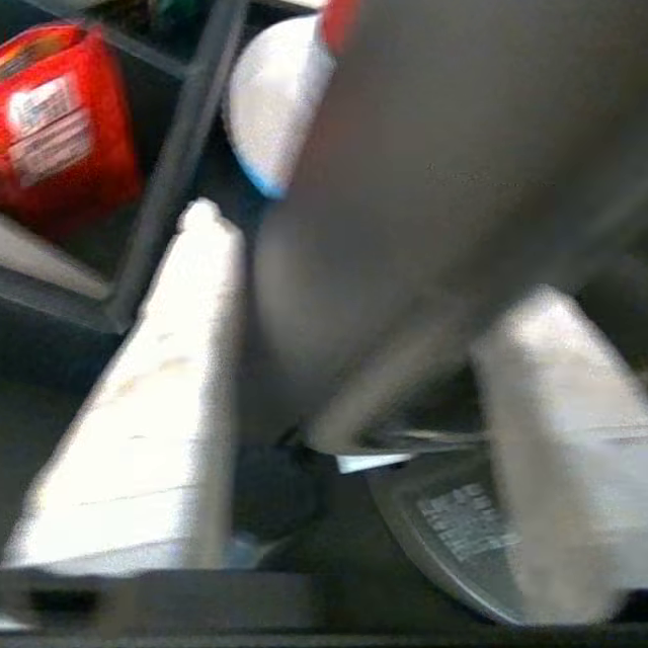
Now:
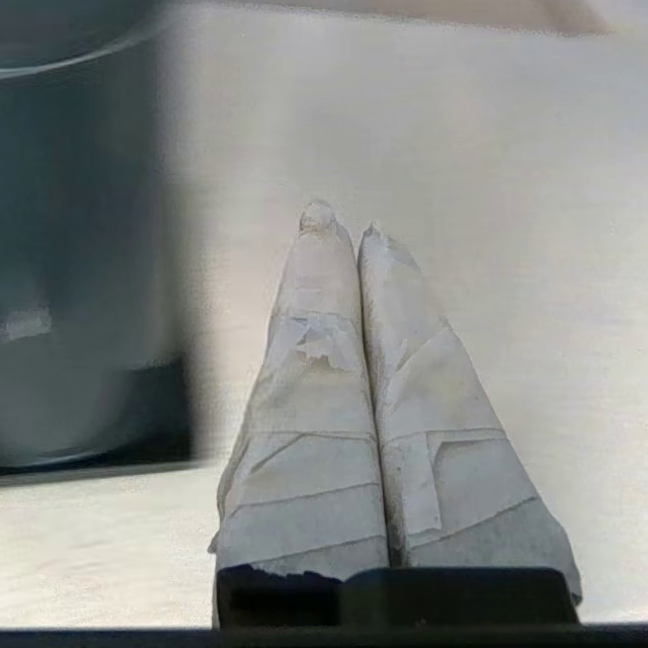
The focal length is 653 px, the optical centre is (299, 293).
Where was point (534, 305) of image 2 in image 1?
out of view
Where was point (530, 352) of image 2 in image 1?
out of view
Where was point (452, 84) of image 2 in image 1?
out of view
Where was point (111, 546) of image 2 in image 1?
out of view
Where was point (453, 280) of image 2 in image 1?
out of view
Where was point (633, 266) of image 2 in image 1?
out of view
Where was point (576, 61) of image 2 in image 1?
out of view
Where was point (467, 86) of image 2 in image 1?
out of view
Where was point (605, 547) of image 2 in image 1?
out of view
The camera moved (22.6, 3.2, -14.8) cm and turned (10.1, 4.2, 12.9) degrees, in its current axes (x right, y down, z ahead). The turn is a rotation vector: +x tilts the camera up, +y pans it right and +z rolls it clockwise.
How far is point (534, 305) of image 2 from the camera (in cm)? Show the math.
Same point in image 1: out of view, so can't triangulate
Depth ≈ 46.4 cm
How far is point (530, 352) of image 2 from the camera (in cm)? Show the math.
Same point in image 1: out of view, so can't triangulate
Depth ≈ 43.5 cm
